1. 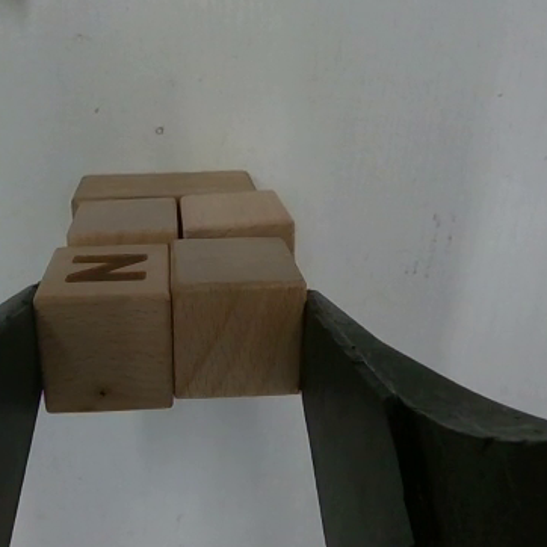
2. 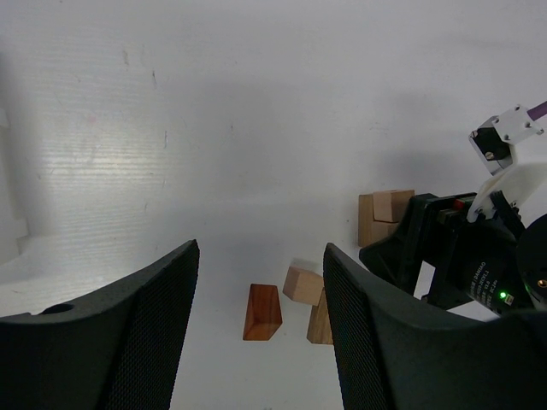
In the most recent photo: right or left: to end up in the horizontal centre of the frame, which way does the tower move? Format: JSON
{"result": "left"}
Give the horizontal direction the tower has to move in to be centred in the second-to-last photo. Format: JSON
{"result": "right"}
